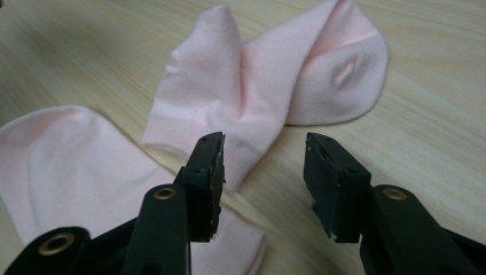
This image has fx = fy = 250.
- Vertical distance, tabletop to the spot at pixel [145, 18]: 0 cm
